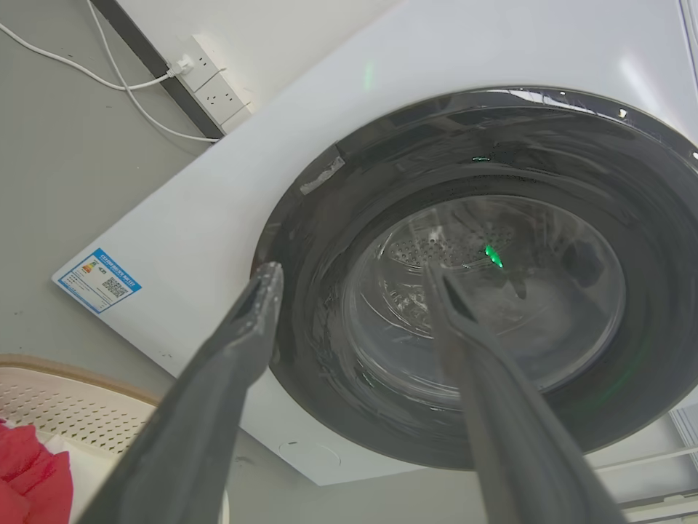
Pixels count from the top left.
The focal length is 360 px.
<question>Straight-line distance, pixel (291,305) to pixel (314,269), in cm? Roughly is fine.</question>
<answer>5</answer>
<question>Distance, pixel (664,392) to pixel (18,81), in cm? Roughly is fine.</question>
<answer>106</answer>
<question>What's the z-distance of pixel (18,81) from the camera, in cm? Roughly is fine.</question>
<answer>60</answer>
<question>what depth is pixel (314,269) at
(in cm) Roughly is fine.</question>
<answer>36</answer>
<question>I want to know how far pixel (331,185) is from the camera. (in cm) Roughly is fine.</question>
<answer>30</answer>
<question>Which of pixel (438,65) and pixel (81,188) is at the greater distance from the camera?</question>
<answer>pixel (81,188)</answer>
